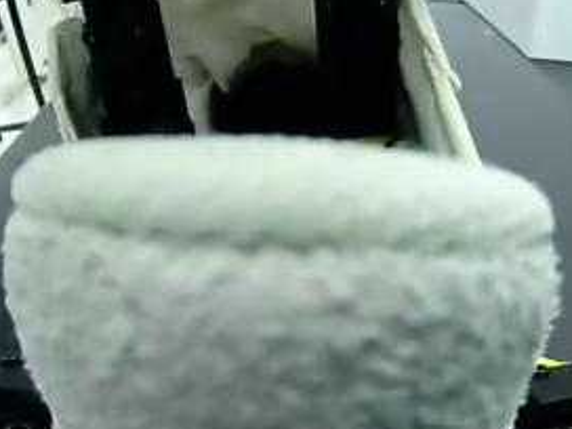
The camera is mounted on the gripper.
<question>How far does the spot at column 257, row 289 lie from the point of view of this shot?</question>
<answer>Approximately 4.5 centimetres.</answer>
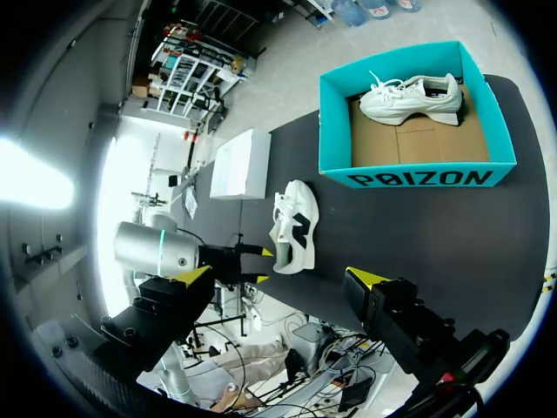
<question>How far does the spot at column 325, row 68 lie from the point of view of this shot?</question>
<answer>Approximately 155.5 centimetres.</answer>
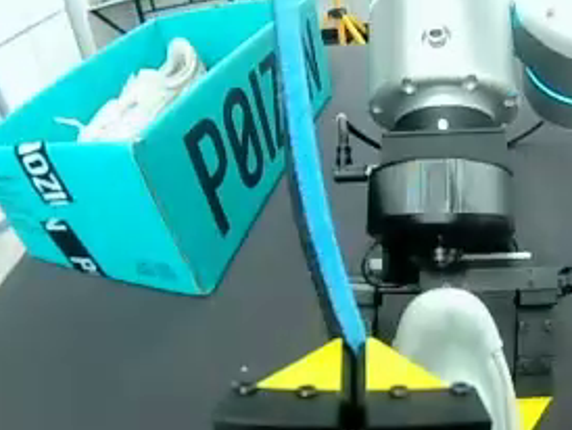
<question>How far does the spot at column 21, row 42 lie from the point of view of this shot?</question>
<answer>Approximately 249.1 centimetres.</answer>
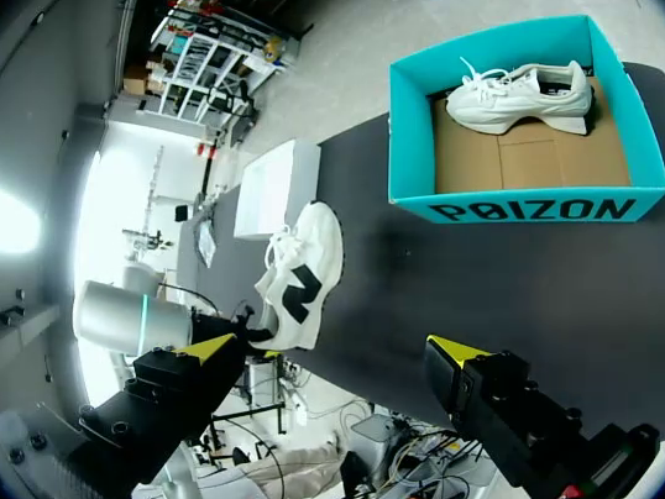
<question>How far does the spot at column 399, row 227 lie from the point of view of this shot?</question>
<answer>Approximately 54.1 centimetres.</answer>
